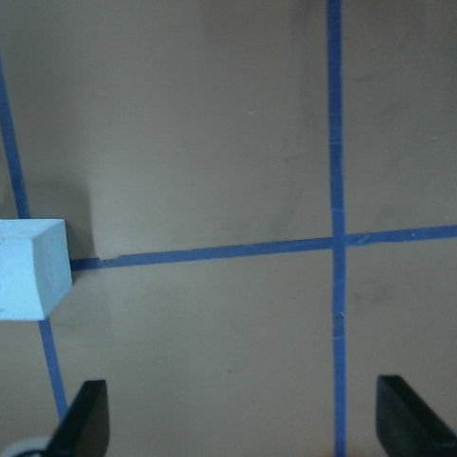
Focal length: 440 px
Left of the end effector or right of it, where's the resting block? left
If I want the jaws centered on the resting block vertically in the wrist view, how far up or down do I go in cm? 1.2 cm up
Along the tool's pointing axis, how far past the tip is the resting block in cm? approx. 14.0 cm
